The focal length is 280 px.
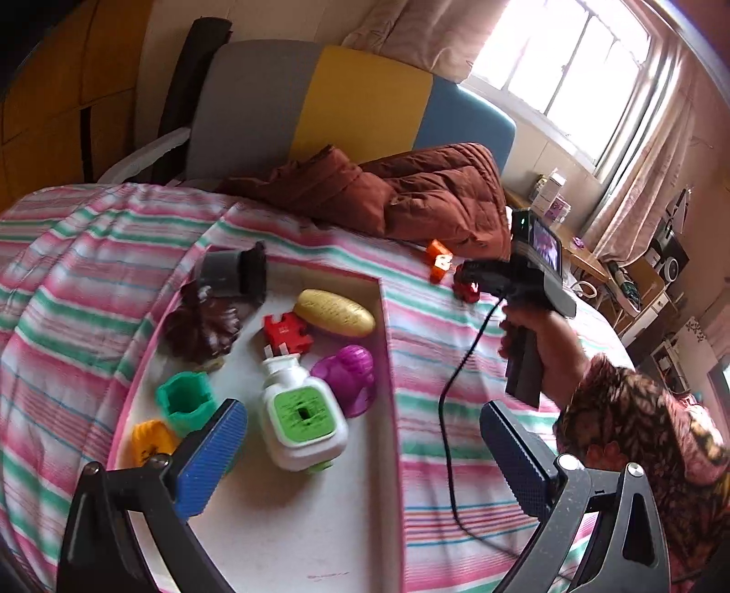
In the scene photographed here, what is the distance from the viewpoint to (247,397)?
0.20 meters

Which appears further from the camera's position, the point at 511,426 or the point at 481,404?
the point at 481,404

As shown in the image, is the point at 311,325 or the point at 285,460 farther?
the point at 311,325

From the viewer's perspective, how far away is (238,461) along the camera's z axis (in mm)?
162

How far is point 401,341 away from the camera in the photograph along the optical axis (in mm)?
289

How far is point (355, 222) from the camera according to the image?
38.5 centimetres

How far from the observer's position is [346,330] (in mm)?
243

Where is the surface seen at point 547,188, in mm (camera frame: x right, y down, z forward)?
(793, -558, 907)

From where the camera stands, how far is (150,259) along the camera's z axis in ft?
0.83

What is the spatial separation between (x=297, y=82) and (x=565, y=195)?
147.6cm

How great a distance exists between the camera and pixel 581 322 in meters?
0.51

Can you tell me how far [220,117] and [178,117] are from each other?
0.655 feet

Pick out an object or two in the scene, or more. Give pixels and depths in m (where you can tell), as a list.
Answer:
- pink-rimmed tray [388,411]: 0.203 m
- cable [445,439]
- orange blocks [439,260]: 0.396 m
- headboard [356,105]: 0.689 m
- purple toy [349,372]: 0.199 m

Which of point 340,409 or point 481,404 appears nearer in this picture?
point 340,409

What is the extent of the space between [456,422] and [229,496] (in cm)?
20.6

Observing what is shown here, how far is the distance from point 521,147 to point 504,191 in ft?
0.91

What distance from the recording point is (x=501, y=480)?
21.0cm

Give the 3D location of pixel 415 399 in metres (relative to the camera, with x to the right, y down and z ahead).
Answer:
(0.049, 0.074, 0.247)
